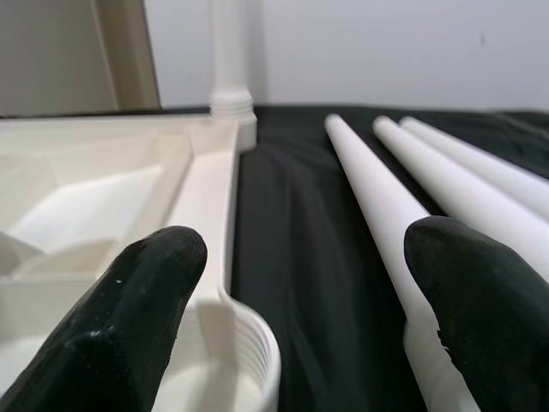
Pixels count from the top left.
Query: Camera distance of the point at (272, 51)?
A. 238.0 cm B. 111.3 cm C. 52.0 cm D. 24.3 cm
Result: C.
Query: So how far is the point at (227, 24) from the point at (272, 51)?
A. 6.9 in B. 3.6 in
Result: A.
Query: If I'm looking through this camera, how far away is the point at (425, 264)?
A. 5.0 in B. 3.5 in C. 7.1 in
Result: B.
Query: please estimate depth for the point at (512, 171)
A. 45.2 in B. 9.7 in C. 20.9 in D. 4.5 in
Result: B.
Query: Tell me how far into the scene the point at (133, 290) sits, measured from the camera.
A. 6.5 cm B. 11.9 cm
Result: A.
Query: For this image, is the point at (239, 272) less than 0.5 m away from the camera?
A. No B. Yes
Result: B.
